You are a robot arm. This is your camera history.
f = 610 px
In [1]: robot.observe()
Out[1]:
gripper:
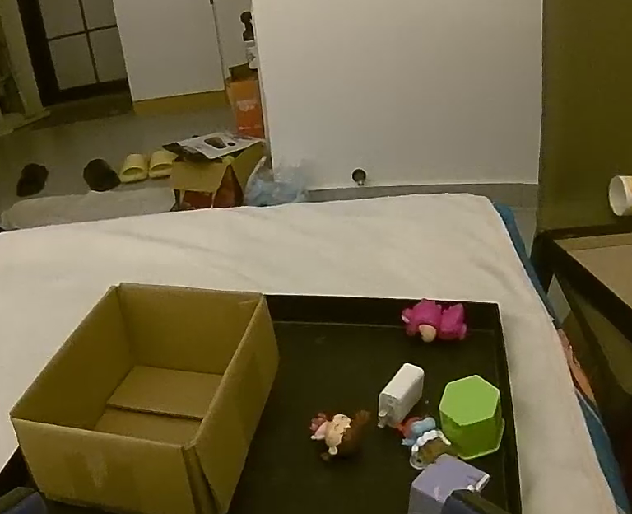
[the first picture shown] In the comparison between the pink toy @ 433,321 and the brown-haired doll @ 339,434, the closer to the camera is the brown-haired doll.
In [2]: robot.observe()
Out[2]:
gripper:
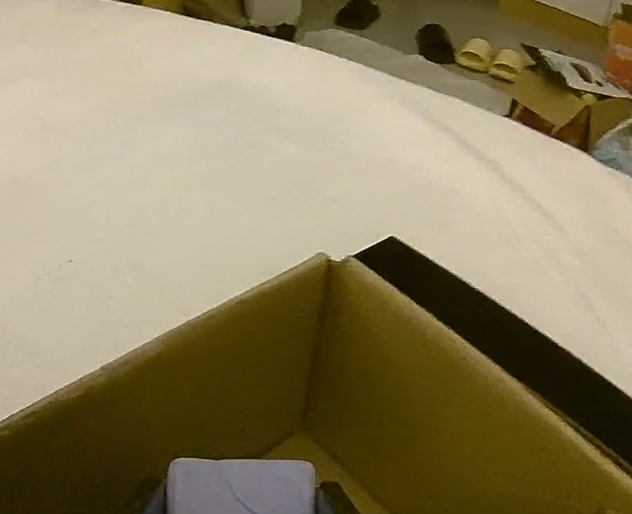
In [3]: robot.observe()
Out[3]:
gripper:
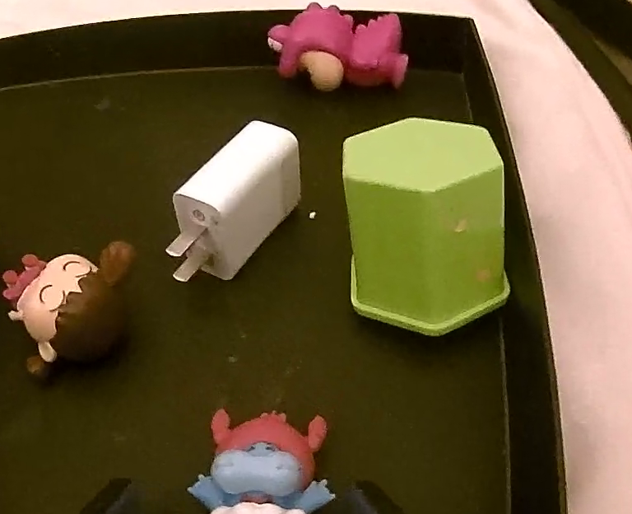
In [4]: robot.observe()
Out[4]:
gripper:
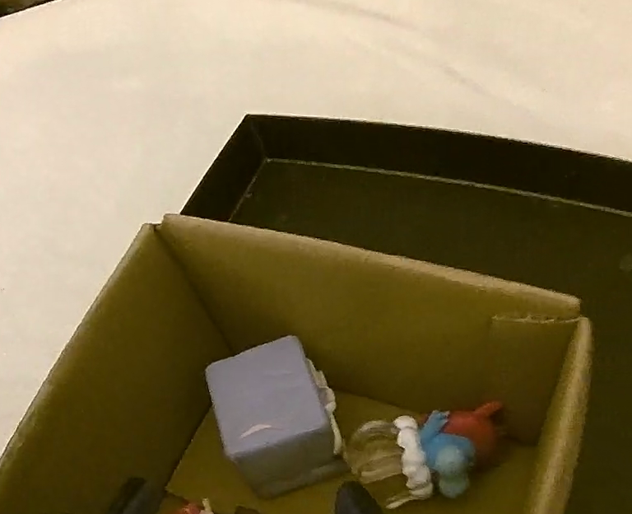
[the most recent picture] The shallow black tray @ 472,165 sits 310 mm from the camera.
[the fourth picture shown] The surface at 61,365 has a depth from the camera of 185 mm.
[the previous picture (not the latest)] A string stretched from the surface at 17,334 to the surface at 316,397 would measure 106 mm.
